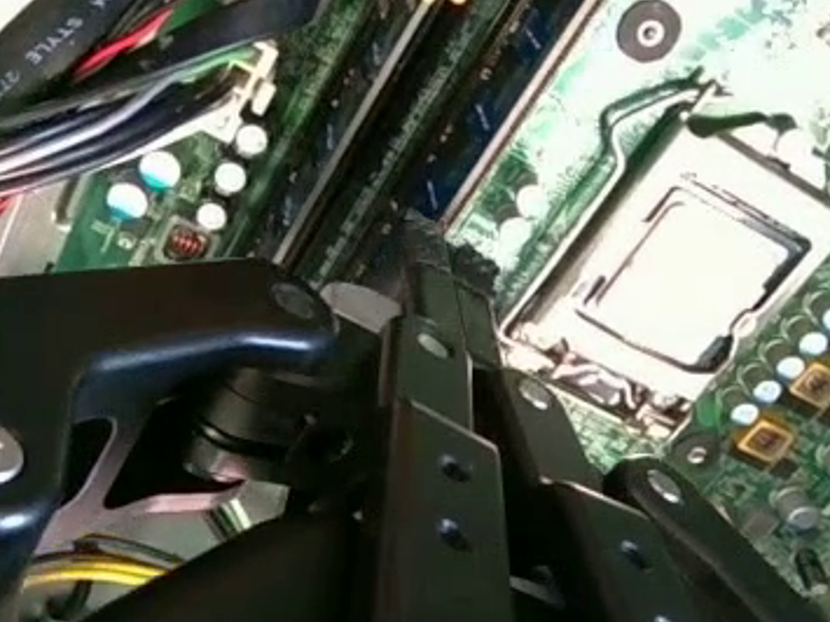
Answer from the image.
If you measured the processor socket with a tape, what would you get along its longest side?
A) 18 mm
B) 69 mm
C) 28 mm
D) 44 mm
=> B
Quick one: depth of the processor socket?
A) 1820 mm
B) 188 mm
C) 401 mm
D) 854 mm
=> B
